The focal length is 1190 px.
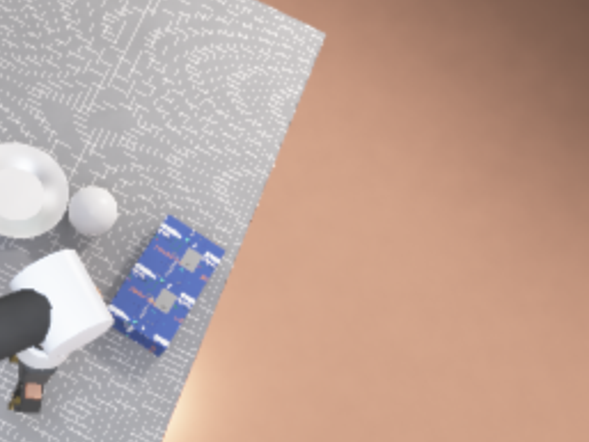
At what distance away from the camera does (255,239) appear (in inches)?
105.82

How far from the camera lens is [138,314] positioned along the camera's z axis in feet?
5.12

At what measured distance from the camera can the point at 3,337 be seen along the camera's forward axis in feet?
3.42

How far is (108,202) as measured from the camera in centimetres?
158.1

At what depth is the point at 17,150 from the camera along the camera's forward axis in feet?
5.30

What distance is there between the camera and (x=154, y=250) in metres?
1.61

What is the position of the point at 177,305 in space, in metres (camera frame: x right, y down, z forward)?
(-0.154, 0.113, 1.586)

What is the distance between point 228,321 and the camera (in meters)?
2.58

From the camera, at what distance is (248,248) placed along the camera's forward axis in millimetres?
2672

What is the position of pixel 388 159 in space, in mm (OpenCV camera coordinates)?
(214, -145, 2907)

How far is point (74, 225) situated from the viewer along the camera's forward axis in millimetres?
1585

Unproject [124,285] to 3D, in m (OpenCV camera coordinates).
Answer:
(-0.222, 0.086, 1.570)
